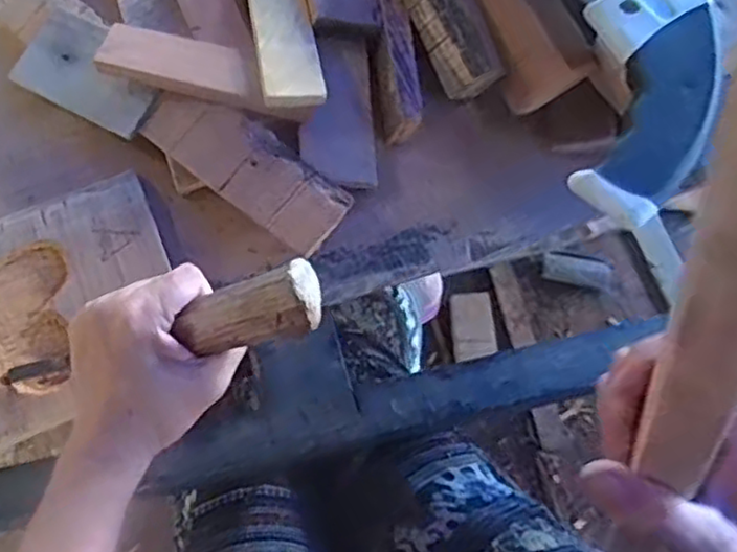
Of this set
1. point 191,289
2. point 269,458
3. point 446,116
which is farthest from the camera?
point 446,116

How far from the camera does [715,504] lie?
0.325 meters

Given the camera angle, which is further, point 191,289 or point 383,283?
point 383,283

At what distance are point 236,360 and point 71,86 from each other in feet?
0.860

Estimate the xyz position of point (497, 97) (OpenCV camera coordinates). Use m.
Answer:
(0.084, -0.121, 0.499)

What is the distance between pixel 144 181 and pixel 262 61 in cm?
11.9

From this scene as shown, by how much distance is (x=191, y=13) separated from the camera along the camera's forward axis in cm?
52.0

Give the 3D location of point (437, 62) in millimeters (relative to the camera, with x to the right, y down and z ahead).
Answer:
(45, -150, 506)

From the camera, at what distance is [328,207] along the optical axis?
1.519ft

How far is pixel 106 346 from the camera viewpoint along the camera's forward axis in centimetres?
35.5

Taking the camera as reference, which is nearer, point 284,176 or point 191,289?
point 191,289

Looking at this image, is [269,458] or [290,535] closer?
[269,458]

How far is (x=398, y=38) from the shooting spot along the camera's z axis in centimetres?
50.7

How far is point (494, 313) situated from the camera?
118.2cm

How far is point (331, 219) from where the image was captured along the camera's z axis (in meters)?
0.462

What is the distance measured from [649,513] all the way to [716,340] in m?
0.123

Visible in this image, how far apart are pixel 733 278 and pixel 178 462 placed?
355mm

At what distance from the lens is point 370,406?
47.1cm

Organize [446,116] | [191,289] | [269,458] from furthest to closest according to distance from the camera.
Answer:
[446,116], [269,458], [191,289]

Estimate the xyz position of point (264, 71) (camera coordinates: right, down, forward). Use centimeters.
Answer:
(-7.2, -14.0, 47.7)

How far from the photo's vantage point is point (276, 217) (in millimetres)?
465

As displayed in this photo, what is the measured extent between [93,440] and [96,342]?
2.08 inches

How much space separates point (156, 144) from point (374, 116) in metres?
0.157
